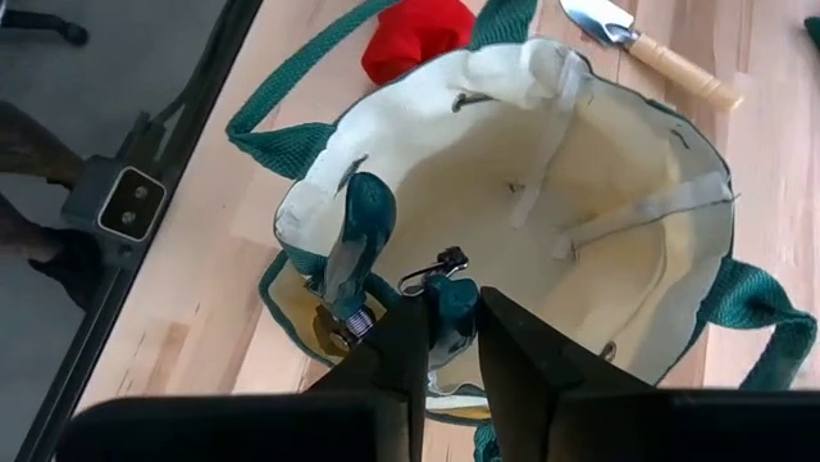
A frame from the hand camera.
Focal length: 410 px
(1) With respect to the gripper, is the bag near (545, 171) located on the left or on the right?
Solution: right
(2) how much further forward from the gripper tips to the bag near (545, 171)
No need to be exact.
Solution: 17 centimeters
